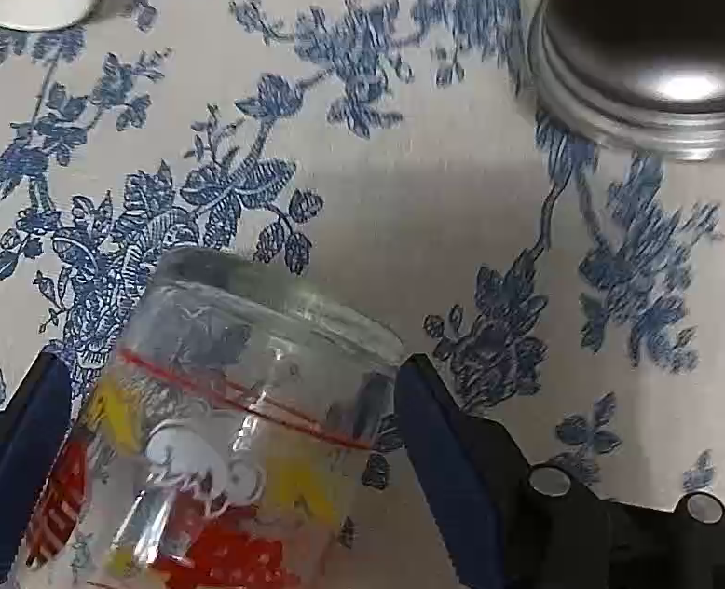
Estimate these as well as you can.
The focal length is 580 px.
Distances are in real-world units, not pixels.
Q1. I want to know how far point (307, 376) is from point (565, 29).
A1. 4.0 inches.

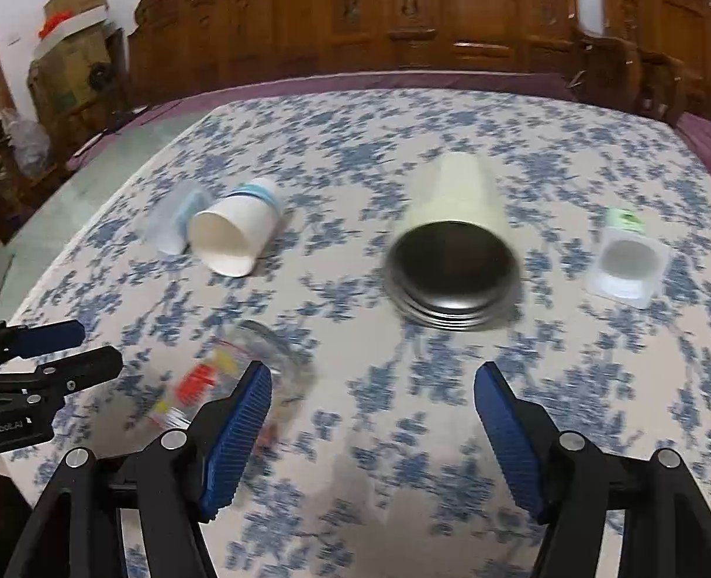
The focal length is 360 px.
Q2. I want to know how far point (309, 40) is from point (401, 30).
A2. 14.4 inches.

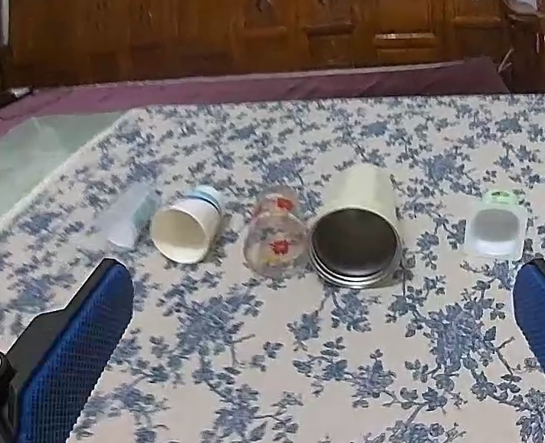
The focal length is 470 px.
Q3. I want to know how far point (428, 1) is from point (135, 147).
A3. 41.6 inches.

